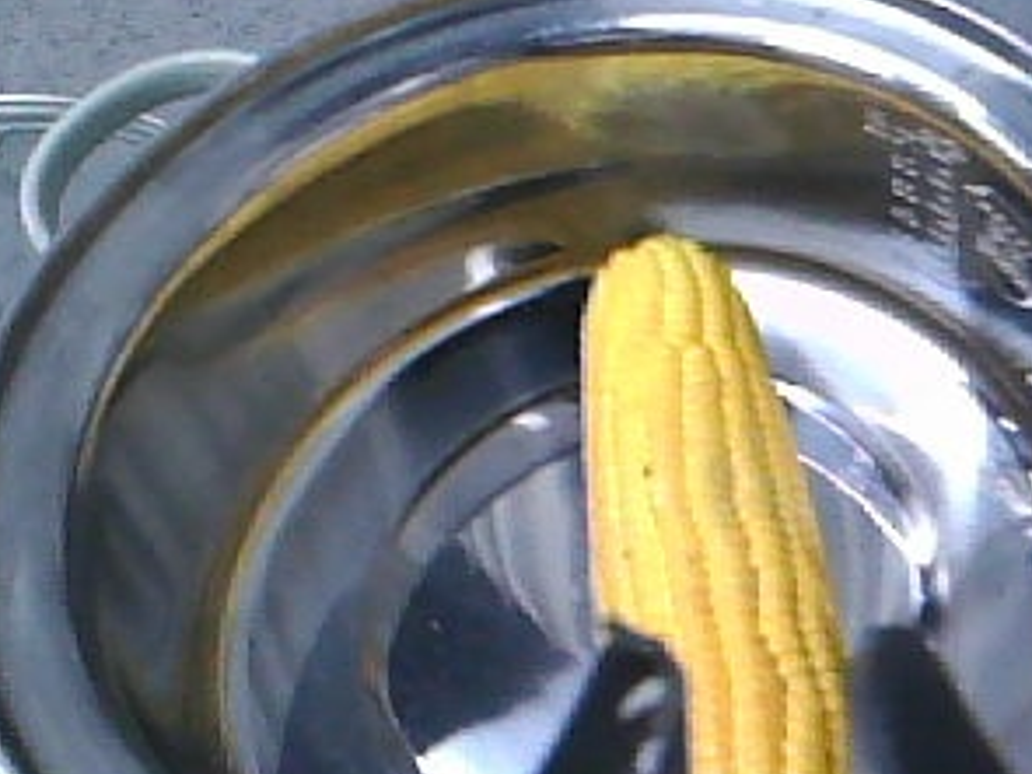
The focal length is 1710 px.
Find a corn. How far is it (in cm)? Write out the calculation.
Position in the image: (697, 502)
Opposite edges: (599, 592), (816, 535)
Apparent size = √((816 − 599)² + (592 − 535)²) = 224 px
Real size ≈ 4.5 cm
Distance from the camera = focal length × real size / apparent size = 1710 × 4.5 / 224 = 34.4 cm
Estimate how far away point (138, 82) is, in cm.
39.9
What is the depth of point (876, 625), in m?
0.382
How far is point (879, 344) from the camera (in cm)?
40.5
